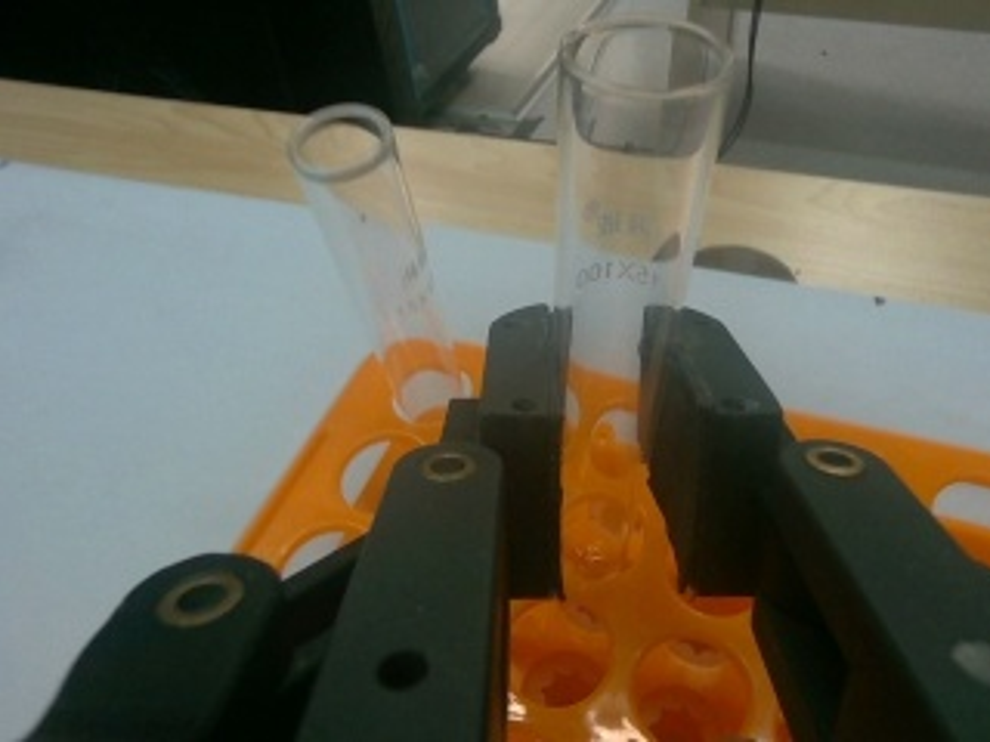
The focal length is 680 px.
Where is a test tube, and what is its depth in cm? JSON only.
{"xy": [341, 143], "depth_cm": 9.7}
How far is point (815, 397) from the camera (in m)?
0.20
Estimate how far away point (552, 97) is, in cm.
175.5
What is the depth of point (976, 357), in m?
0.21
